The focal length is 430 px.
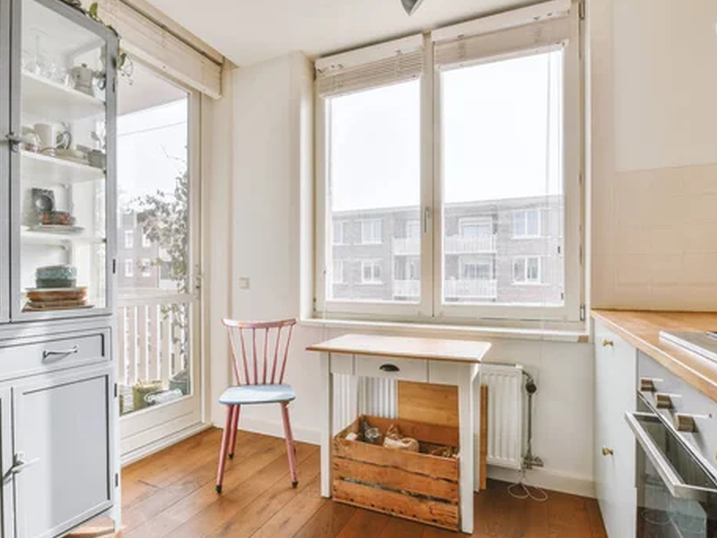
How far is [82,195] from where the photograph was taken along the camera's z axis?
6.15 ft

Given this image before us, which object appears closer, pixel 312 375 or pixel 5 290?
pixel 5 290

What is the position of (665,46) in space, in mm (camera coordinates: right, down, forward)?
(1427, -1035, 2125)

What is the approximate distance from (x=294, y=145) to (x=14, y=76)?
163 cm

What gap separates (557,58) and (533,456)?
85.1 inches

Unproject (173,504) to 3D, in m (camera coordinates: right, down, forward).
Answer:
(-0.91, 1.16, 2.02)

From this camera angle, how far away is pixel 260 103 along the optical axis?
120 inches

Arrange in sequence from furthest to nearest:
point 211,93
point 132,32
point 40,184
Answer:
point 211,93 > point 132,32 > point 40,184

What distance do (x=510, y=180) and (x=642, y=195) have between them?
2.09 feet

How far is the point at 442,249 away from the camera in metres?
2.65

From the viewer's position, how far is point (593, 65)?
2229mm

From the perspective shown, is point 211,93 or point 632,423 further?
point 211,93

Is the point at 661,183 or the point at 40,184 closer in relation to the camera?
the point at 40,184

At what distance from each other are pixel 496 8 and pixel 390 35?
63 cm

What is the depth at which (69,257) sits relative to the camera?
6.00 feet

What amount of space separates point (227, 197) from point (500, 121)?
189 cm

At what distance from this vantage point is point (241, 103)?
3.12 meters

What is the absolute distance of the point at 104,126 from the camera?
1.89 meters

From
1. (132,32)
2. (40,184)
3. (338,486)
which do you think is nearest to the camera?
(40,184)

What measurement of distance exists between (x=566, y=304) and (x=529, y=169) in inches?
30.6

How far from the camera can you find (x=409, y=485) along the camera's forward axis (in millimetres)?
1945

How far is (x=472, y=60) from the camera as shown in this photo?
2.58 meters

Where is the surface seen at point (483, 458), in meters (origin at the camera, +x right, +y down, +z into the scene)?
(0.66, 1.01, 2.29)
